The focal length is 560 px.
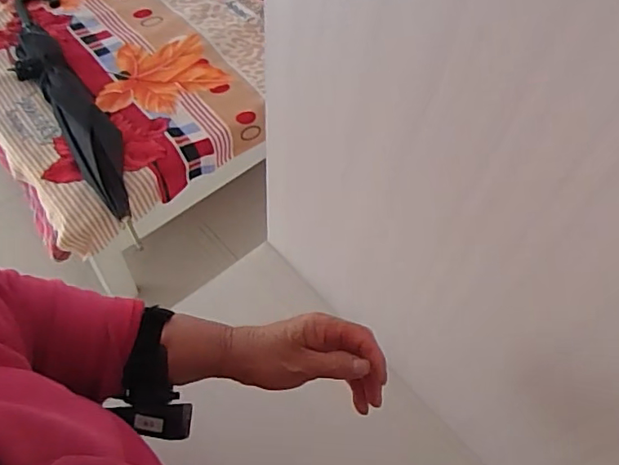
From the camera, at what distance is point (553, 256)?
14.87 inches

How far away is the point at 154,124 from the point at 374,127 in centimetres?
95.6

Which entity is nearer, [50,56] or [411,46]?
[411,46]

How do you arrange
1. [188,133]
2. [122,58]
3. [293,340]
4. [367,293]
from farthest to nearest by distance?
[122,58] → [188,133] → [367,293] → [293,340]

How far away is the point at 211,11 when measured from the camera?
61.47 inches

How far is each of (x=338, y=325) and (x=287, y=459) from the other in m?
0.32

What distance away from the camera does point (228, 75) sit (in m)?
1.45

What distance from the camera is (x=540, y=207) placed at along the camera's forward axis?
355mm

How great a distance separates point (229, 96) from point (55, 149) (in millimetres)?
437

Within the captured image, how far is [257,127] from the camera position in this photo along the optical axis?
55.68 inches

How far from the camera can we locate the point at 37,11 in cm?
158.1

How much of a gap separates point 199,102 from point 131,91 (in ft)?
0.61

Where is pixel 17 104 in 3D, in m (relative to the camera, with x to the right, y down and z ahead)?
(-0.740, -0.325, 1.402)

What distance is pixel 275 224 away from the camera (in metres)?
0.74

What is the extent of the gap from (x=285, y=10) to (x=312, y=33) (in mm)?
33

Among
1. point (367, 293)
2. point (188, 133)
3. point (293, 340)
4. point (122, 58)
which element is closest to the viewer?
point (293, 340)

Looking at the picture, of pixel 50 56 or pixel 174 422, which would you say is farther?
pixel 50 56

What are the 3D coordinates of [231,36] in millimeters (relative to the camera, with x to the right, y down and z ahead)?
(-214, -539, 1524)

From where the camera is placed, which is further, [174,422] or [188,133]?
[188,133]

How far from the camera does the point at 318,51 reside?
0.52 m

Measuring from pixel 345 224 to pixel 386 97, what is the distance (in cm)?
19.1

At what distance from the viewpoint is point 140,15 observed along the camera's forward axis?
5.072 ft

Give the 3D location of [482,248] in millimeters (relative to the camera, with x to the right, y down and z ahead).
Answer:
(144, 14, 467)
